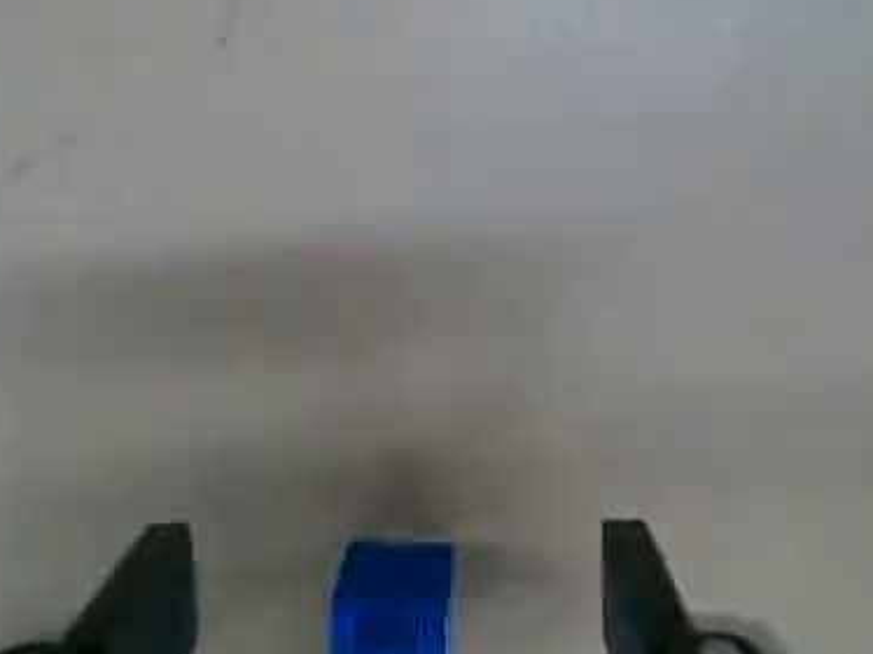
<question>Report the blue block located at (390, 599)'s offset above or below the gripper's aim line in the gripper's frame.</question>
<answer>down by 1.7 in</answer>
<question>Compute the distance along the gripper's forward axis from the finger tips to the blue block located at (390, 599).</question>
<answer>approximately 2.4 in</answer>
